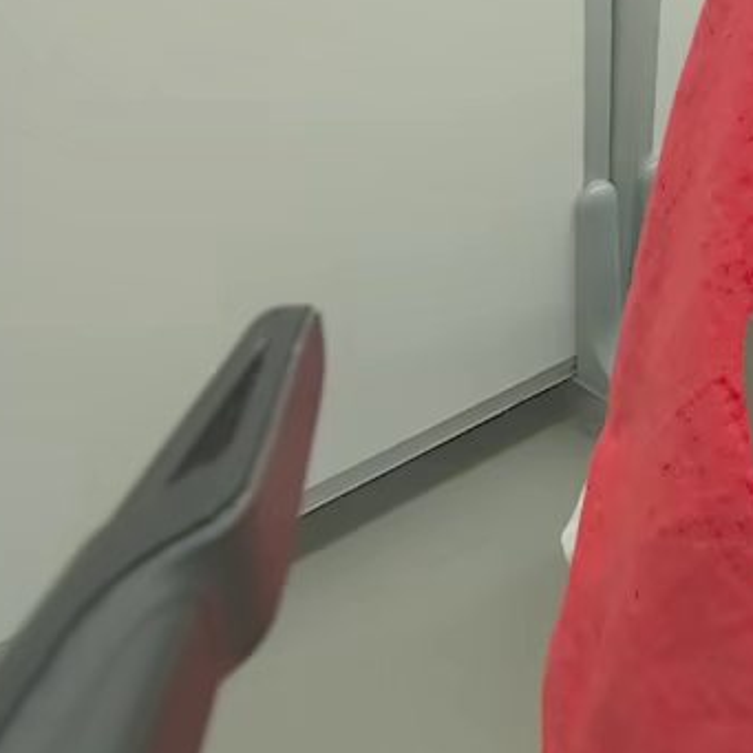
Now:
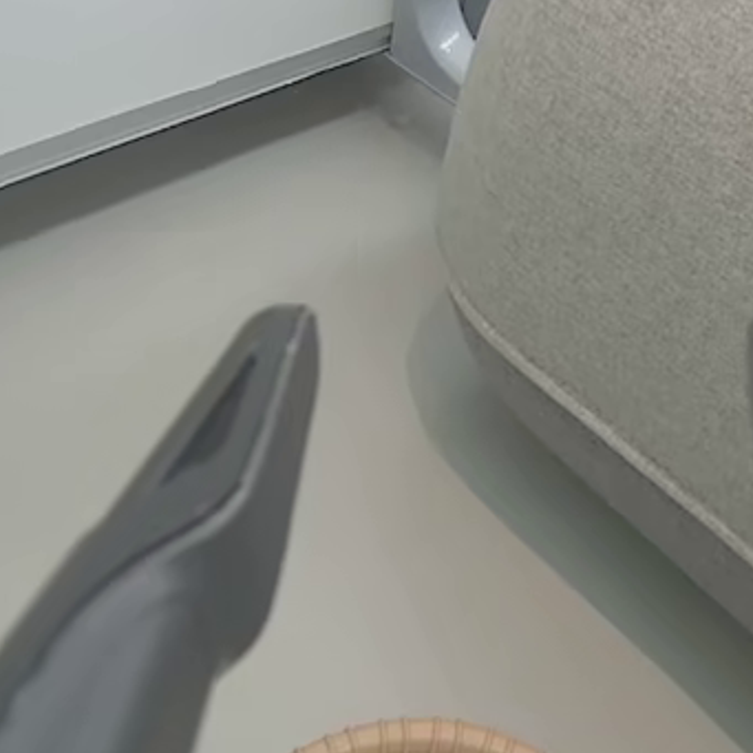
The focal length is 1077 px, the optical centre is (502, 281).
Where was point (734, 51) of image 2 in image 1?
out of view
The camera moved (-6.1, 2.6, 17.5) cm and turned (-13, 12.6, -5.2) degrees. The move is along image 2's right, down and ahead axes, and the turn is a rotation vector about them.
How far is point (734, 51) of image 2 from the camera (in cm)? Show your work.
Same point in image 1: out of view, so can't triangulate
Estimated depth ≈ 36.0 cm
